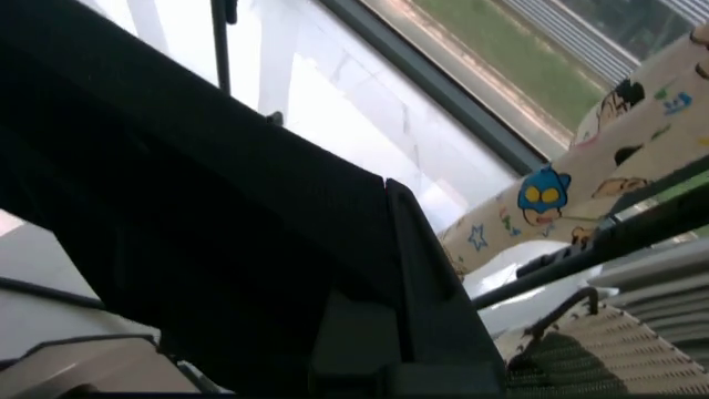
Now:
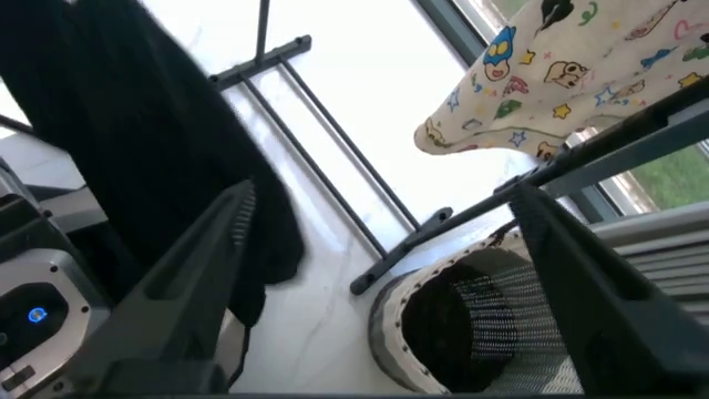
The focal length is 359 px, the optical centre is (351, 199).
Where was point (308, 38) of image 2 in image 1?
[279, 117]
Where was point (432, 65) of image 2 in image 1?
[414, 123]
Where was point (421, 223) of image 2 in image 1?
hidden
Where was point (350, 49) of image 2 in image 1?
[326, 121]
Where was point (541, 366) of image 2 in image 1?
out of view
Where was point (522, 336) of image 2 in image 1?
out of view
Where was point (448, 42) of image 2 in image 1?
[426, 96]
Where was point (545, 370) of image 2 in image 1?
out of view
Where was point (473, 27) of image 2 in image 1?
[449, 77]
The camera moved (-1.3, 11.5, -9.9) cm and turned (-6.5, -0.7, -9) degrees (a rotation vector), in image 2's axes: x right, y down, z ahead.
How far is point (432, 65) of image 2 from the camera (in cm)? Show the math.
Match in image 1: (414, 123)
Lens distortion: small
Without the rotation = (414, 123) rotated by (6.5, 0.7, 9) degrees = (435, 91)
Parallax in y = 91 - 65 = 26 px
Pixels from centre = 91 - 199 = -108 px
Depth = (focal length * move down - pixels from centre * move ahead) / parallax = (359 * 11.5 - (-108) * (-9.9)) / 26 = (4128.5 - 1069.2) / 26 = 3059.3 / 26 = 117.7 cm
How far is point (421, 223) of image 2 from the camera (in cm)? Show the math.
Match in image 1: hidden, so can't triangulate
Depth by eye: about 98.8 cm
